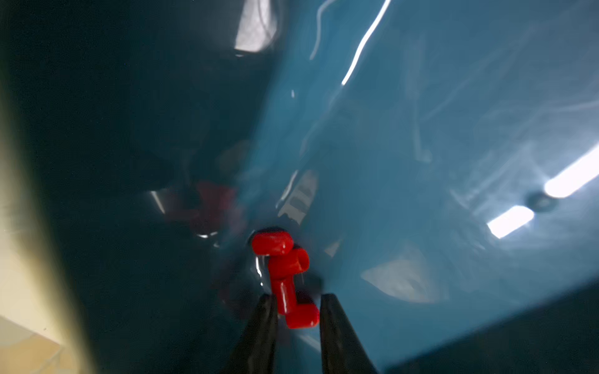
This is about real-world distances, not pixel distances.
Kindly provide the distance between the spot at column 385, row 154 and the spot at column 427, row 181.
0.7 in.
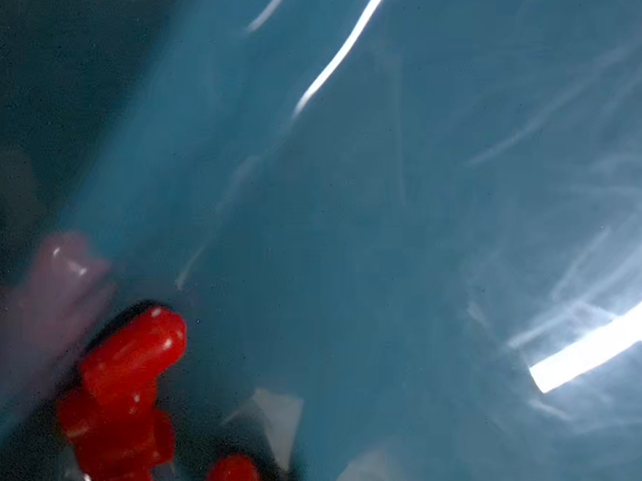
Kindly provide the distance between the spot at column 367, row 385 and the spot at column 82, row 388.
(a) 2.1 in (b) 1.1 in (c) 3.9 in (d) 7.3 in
(a) 2.1 in
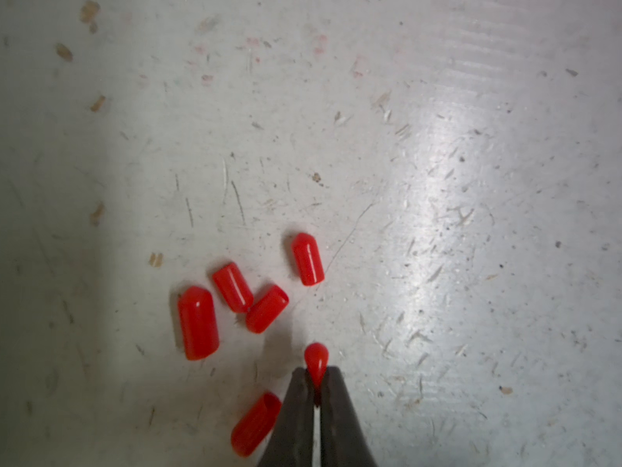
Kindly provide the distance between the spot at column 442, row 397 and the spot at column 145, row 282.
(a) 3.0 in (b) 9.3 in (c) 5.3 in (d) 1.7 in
(c) 5.3 in
